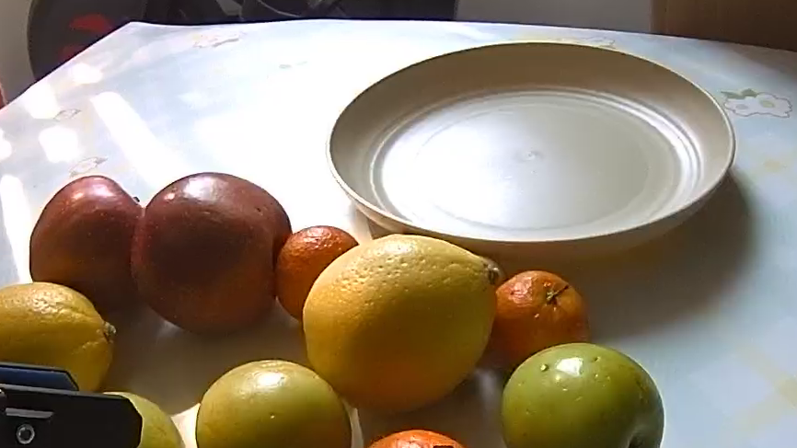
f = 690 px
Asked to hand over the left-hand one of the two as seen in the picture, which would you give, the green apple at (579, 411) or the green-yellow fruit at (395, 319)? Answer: the green-yellow fruit
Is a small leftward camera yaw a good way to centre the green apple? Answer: no
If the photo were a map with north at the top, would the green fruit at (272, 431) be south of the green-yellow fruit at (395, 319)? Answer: yes
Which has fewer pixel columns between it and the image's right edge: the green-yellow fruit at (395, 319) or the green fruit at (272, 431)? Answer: the green-yellow fruit
